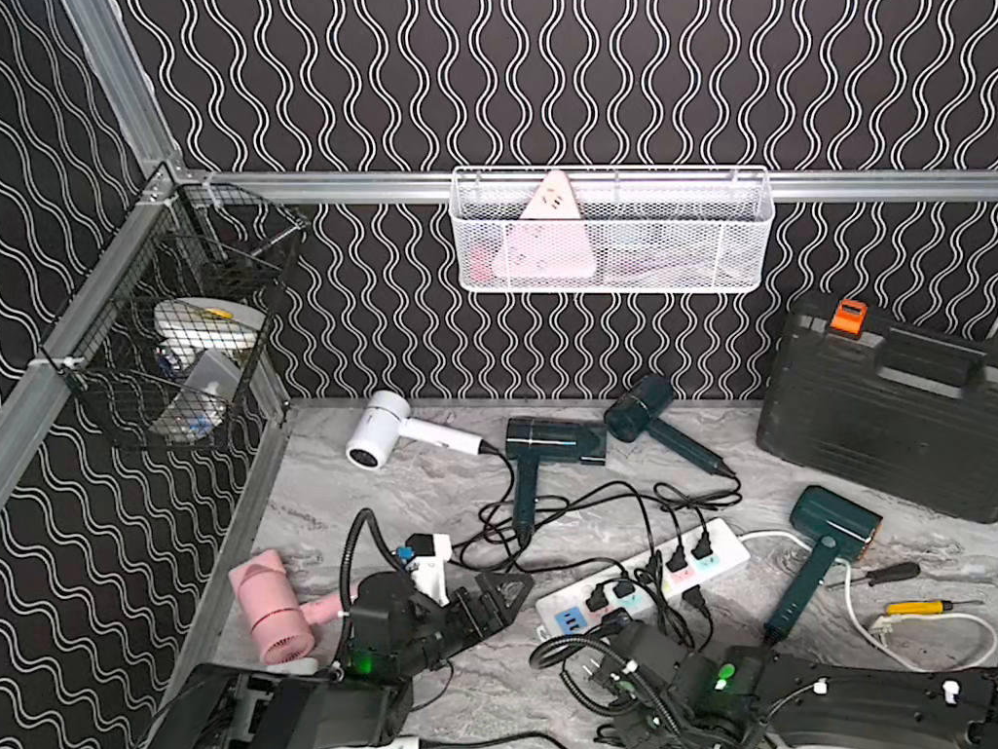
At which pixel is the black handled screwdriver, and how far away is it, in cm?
(906, 569), 102.1 cm
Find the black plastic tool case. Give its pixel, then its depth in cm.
(963, 428), 94.7 cm
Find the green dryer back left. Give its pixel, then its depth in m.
(531, 440), 1.109 m
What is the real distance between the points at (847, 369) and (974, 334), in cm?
34.5
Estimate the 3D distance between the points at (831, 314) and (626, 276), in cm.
27.0
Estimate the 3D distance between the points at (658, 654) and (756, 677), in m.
0.090
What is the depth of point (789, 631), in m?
0.953
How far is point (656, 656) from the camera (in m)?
0.663
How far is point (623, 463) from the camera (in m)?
1.158
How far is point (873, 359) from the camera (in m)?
0.939
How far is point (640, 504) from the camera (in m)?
0.973
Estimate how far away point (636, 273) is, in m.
0.918
